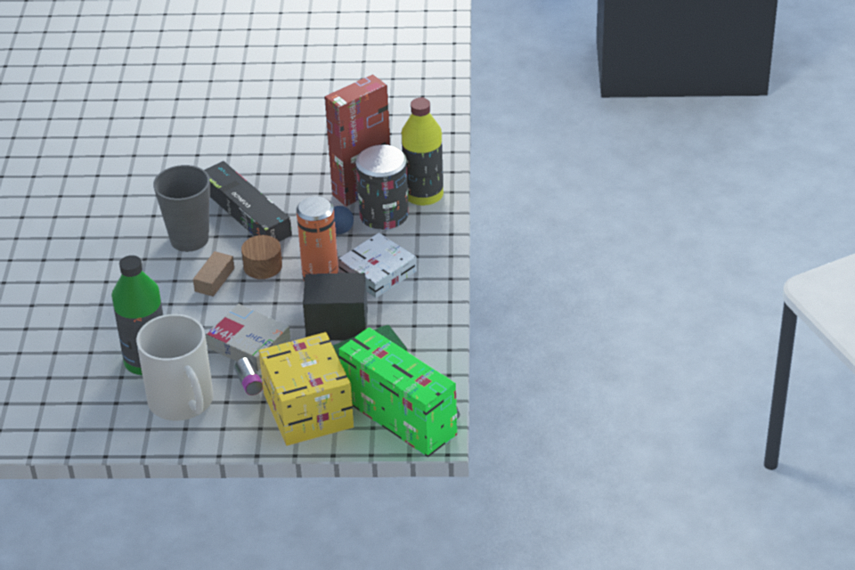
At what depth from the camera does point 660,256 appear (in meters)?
4.22

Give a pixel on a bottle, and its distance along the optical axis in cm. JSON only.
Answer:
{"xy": [134, 308], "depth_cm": 258.5}

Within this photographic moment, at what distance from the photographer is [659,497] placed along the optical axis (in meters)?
3.69

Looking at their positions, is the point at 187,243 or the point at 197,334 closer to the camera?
the point at 197,334

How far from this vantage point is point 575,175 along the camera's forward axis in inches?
174.96

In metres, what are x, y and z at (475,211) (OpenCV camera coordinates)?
(0.108, -0.166, 4.357)

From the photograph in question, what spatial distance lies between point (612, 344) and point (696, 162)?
0.66 metres

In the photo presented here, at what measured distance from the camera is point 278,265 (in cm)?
281.3

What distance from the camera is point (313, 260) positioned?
2.75 metres

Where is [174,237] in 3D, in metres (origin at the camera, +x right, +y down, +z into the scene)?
(-0.375, -0.070, 2.849)

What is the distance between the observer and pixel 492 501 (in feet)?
12.12

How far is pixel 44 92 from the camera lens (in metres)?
3.18

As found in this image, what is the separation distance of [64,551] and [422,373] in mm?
1362

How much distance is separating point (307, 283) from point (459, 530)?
108.0cm

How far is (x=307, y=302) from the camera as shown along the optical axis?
8.743 ft

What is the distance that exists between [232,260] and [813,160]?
2.04 metres

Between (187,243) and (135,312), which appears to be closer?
(135,312)

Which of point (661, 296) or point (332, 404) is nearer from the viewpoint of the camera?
point (332, 404)
